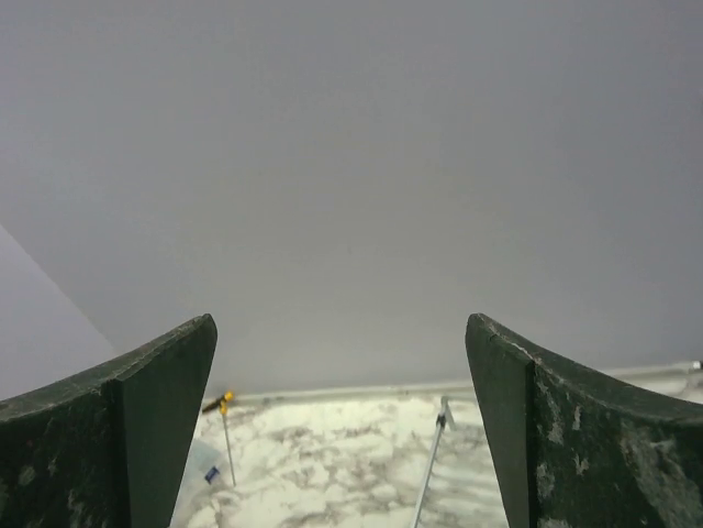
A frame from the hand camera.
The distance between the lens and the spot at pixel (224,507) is thirty-one inches.
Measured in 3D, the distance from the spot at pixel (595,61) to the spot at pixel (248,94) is eighteen inches.
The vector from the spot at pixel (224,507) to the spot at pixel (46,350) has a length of nineteen inches.
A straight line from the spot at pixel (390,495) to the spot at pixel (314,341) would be twelve inches long.
